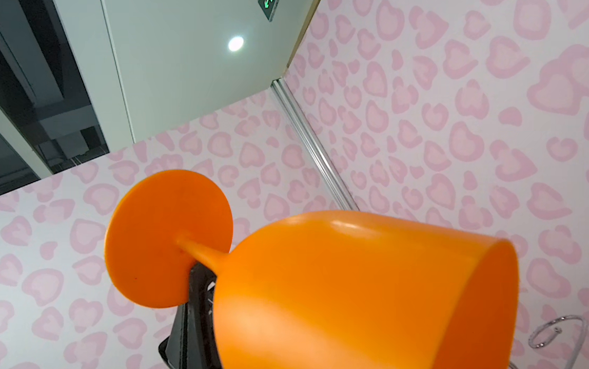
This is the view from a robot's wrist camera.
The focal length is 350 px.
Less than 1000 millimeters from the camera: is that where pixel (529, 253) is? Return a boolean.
True
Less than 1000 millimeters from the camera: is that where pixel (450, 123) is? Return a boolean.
True
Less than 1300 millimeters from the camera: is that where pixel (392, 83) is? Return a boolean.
True
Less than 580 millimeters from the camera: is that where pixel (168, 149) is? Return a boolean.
False
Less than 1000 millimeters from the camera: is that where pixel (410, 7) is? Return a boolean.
True
